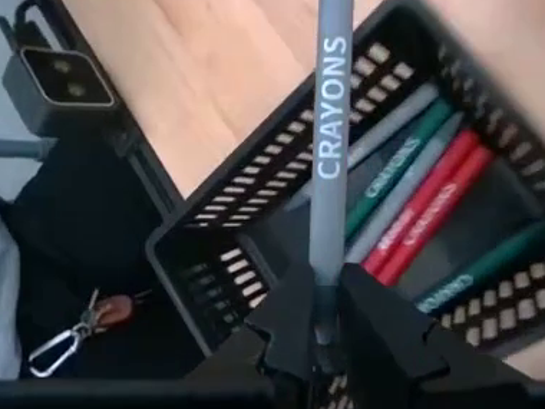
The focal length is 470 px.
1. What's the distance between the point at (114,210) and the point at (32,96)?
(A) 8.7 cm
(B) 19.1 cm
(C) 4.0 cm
(A)
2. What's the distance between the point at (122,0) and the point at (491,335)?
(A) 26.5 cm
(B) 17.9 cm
(A)
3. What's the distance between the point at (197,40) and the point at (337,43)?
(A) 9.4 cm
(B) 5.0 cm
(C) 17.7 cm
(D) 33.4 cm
(C)
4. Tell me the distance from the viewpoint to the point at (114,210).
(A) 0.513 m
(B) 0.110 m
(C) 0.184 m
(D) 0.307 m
(D)
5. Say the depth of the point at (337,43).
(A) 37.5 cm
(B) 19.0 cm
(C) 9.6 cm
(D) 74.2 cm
(C)
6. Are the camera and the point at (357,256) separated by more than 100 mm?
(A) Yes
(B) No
(A)
